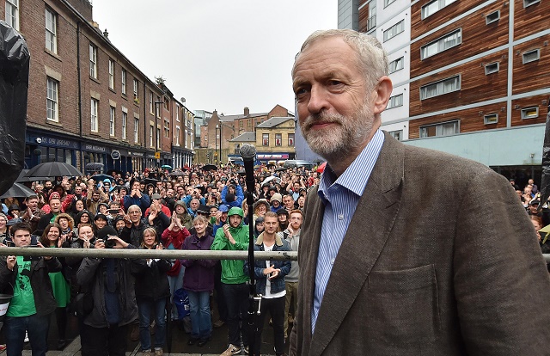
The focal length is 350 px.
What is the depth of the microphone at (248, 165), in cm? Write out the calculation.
Opposite edges: (247, 143), (247, 191)
Physical size across the line of sight ~ 31.3 cm
Apparent size = 191 - 143 = 48 px
Distance = focal length * physical size / apparent size = 350 * 31.3 / 48 = 228.2 cm
